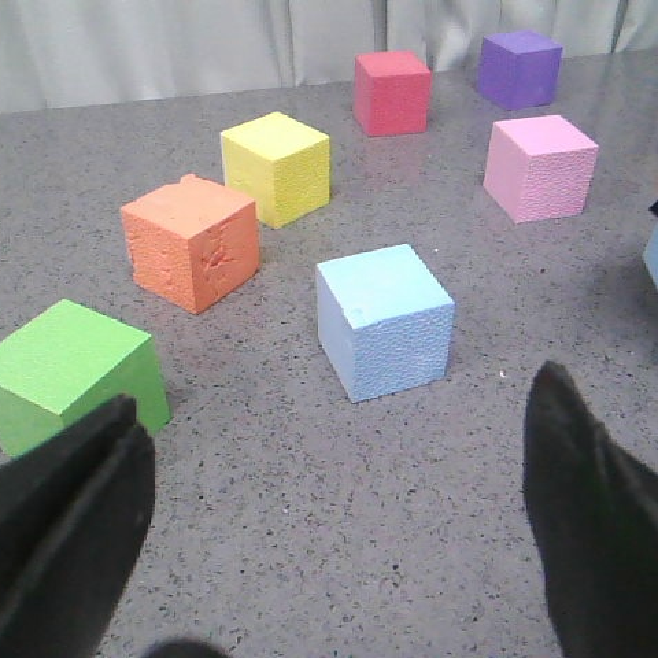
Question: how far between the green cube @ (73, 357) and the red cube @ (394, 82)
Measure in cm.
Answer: Approximately 41.8 centimetres.

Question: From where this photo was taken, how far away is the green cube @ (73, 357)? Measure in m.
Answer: Approximately 0.320 metres.

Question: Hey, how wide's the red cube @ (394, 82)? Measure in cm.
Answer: Approximately 7.3 centimetres.

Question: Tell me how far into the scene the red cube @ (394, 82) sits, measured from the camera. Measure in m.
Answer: Approximately 0.626 metres.

